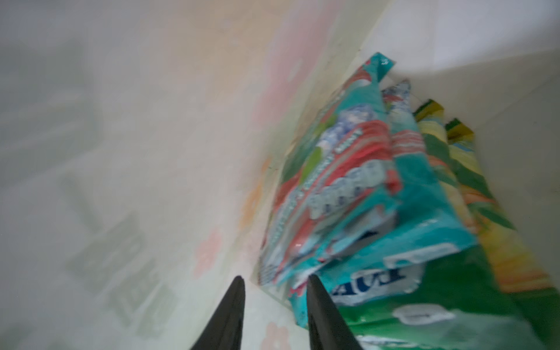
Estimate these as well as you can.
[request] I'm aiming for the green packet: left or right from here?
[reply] right
